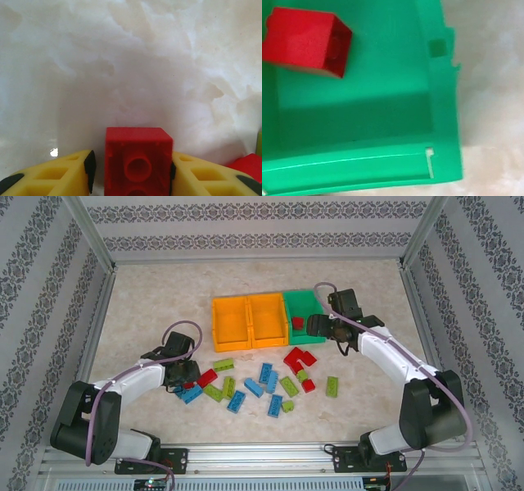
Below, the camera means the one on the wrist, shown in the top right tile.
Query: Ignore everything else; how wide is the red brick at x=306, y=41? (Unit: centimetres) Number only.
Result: 3.3
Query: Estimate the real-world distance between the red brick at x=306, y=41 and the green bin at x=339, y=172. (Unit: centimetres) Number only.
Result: 7.3
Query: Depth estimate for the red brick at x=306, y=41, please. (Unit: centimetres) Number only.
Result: 18.8
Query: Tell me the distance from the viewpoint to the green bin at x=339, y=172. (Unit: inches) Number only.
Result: 6.8
